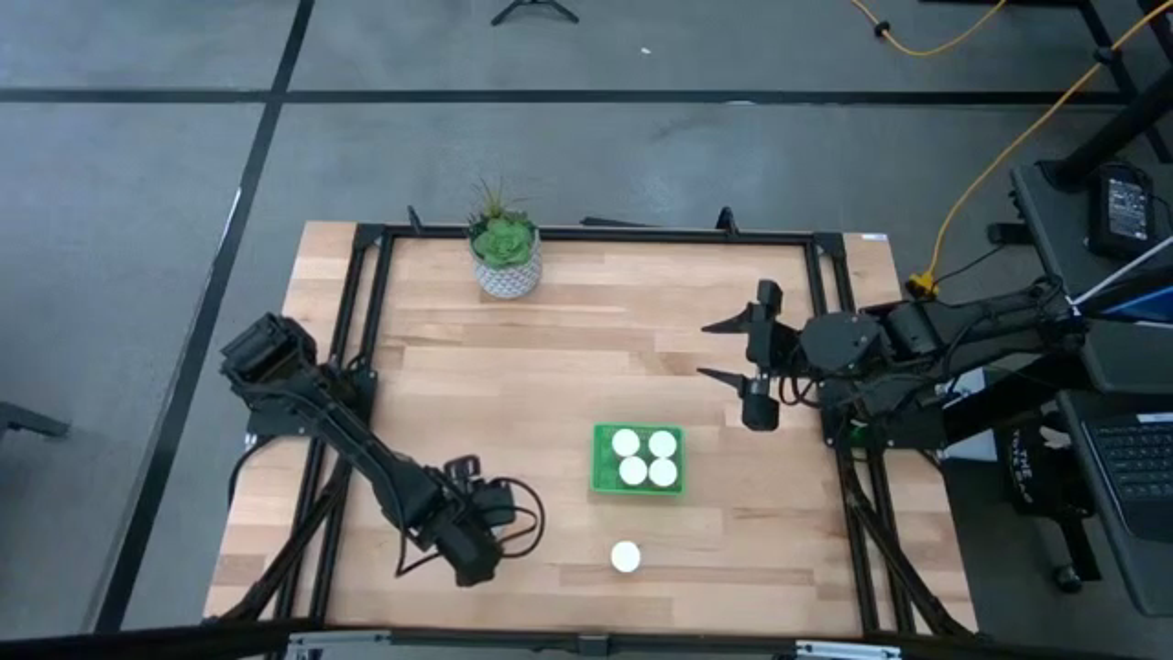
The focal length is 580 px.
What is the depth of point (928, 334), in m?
0.63
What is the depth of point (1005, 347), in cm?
77.6
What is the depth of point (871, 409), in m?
0.91
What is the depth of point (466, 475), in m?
0.88
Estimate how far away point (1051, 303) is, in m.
0.67
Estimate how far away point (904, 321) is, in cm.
64.3
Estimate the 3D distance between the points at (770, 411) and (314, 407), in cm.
53.3
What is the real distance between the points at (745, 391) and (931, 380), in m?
0.33
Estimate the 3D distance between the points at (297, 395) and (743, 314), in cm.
53.5
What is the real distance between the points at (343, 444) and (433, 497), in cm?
12.3
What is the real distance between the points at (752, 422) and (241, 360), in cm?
59.6
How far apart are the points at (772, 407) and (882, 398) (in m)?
0.28
